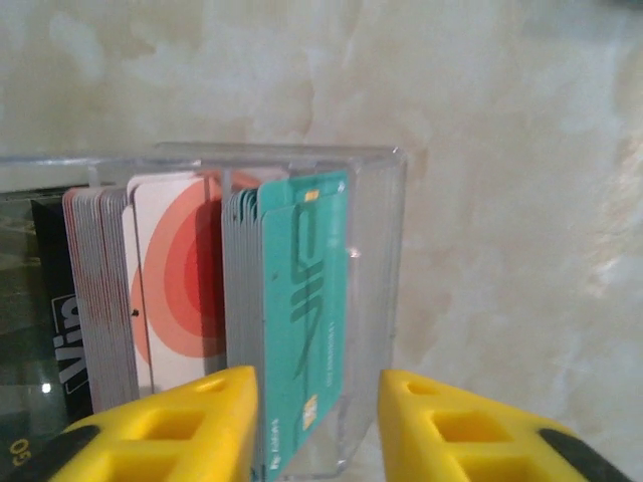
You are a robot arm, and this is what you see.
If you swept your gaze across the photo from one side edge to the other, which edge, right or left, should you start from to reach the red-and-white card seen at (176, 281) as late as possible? right
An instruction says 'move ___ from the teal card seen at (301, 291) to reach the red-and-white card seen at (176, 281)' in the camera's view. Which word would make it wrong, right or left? right
